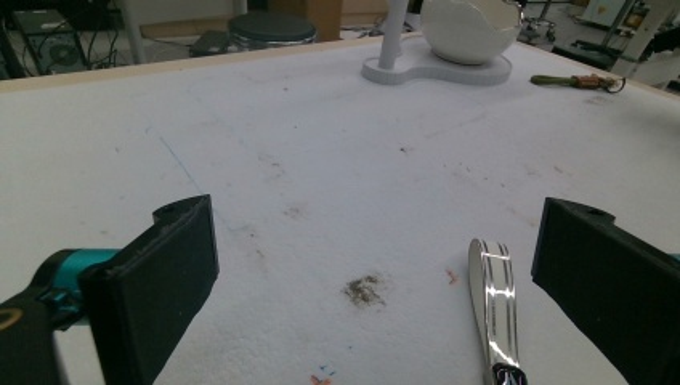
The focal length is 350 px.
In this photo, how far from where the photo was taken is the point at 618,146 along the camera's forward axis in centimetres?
37.5

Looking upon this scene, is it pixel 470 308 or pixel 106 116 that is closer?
pixel 470 308

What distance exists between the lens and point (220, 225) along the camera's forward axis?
0.22 m

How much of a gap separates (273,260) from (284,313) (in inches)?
1.39

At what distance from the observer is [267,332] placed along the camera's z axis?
0.552ft

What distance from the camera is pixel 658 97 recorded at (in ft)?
1.73

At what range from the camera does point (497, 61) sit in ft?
1.69

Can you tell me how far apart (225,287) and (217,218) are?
5.4 cm

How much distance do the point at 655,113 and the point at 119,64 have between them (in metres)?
2.13

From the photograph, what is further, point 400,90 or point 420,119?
point 400,90

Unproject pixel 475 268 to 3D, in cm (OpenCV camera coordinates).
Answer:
(7.7, 4.4, 19.8)

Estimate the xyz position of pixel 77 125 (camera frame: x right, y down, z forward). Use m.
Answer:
(-0.217, -0.055, 0.286)

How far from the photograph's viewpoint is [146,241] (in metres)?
0.06

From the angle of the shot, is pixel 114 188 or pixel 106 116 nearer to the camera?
pixel 114 188

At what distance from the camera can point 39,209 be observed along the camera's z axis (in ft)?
0.69

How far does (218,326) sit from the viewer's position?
16.8 cm

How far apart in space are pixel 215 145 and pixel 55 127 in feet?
0.42
